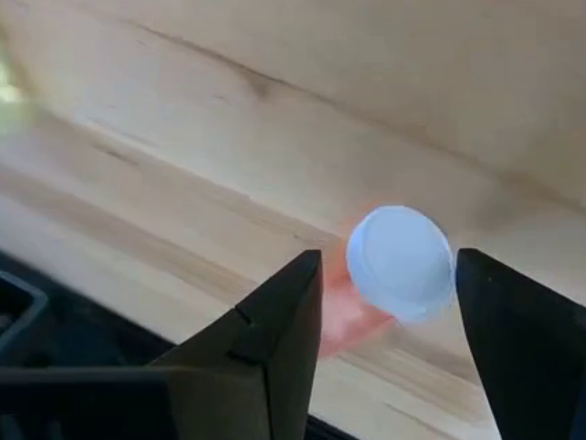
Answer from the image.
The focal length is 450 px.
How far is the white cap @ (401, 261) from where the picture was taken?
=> ~0.108 metres
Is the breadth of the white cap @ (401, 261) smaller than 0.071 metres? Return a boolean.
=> true
